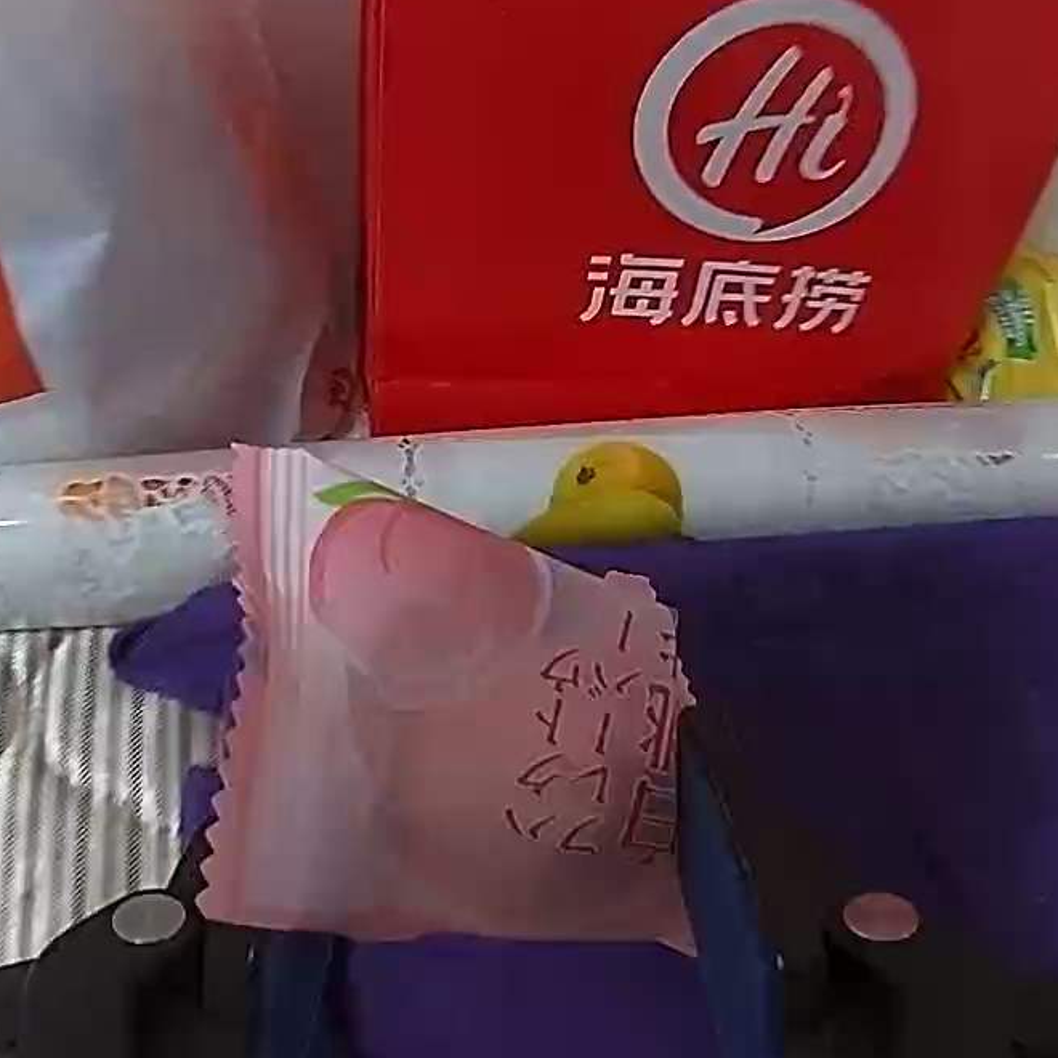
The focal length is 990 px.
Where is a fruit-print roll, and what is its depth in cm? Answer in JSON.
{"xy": [850, 467], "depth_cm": 30.0}
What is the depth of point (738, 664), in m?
0.309
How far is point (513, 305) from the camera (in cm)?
29.7
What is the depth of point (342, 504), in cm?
10.1
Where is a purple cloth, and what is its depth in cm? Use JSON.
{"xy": [946, 731], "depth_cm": 30.1}
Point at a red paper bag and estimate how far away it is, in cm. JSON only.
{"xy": [738, 10], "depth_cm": 22.7}
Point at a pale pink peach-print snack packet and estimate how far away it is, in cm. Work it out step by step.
Position in the image: (449, 731)
Opposite edges: (447, 934), (471, 524)
Size in pixels = √((471 - 447)² + (934 - 524)²) = 411 px
Real size ≈ 4.4 cm
Distance from the camera = focal length · real size / size in pixels = 990 · 4.4 / 411 = 10.6 cm
